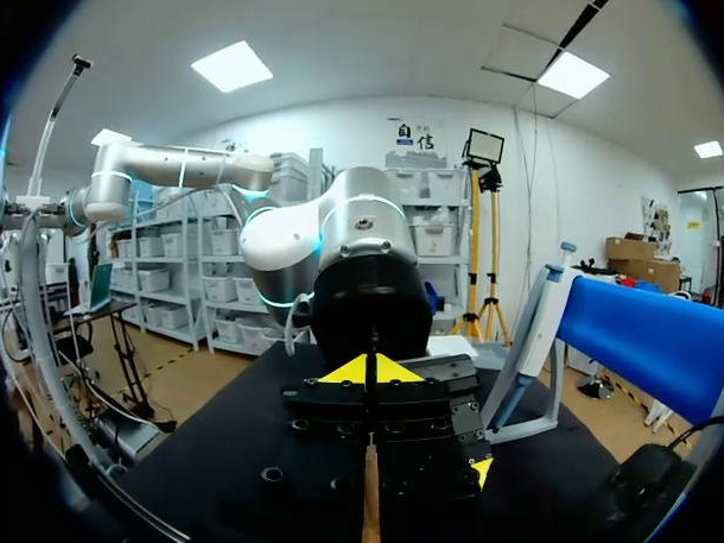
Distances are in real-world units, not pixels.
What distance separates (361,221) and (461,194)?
170.1 centimetres

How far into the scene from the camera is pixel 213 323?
2262 millimetres

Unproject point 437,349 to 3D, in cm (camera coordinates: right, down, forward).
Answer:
(16.4, 17.3, 51.4)

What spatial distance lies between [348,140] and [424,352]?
8.230 feet

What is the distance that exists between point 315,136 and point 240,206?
215.3 cm

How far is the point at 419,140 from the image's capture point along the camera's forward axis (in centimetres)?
217.4

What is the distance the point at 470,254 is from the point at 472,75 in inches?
66.86

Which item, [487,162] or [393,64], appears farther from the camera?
[393,64]

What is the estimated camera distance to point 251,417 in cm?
36.3

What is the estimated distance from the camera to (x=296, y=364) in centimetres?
59.5

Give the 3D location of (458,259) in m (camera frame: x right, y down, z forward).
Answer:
(0.695, -0.084, 1.709)

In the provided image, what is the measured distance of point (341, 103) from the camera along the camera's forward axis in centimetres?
222.3

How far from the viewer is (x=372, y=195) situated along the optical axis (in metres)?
0.262

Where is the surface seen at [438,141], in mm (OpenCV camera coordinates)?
(744, -1275, 2152)

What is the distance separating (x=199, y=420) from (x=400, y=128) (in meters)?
2.596

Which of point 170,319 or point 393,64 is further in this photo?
point 170,319

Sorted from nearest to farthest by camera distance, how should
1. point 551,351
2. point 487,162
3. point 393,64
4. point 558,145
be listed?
point 551,351 < point 487,162 < point 393,64 < point 558,145

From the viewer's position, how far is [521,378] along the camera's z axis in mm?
209

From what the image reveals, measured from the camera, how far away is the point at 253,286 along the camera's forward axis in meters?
1.953

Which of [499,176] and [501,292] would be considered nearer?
[499,176]

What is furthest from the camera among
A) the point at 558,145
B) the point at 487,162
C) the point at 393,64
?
the point at 558,145

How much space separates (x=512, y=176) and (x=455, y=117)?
85.1 centimetres

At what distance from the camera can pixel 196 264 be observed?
2.472 m
